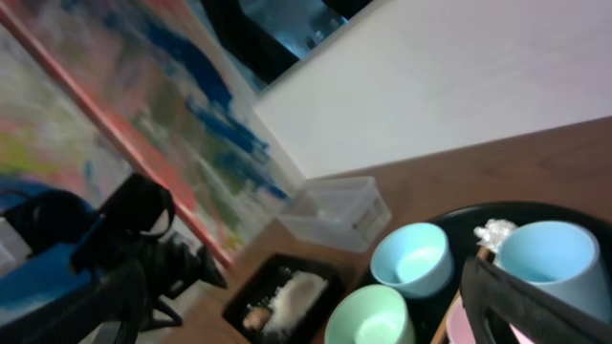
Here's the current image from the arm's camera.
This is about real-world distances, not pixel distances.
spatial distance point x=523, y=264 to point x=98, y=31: 114.5 centimeters
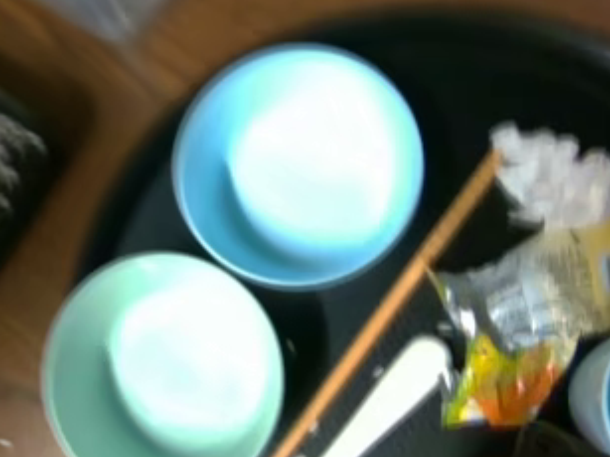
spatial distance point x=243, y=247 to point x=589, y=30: 21.7 centimeters
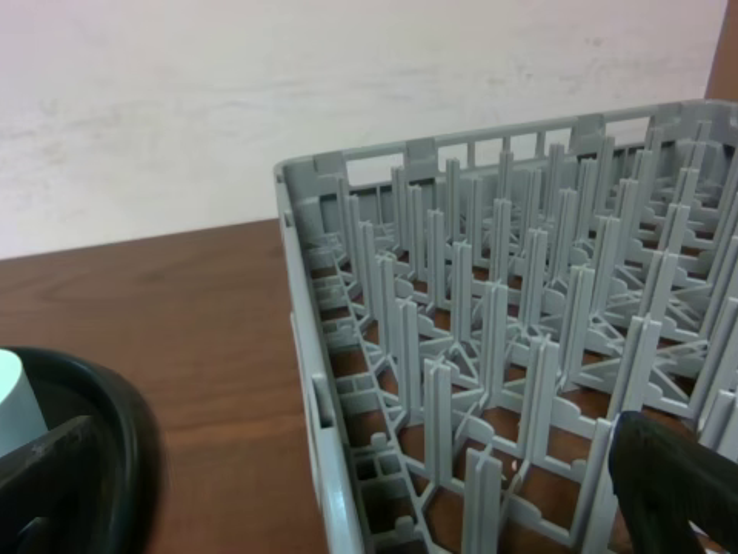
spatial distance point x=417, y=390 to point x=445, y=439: 5.1 centimeters
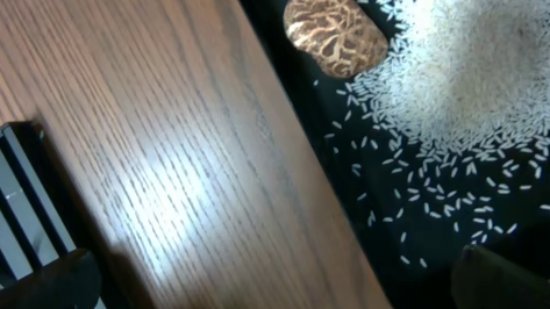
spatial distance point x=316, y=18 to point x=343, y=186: 10.4 centimeters
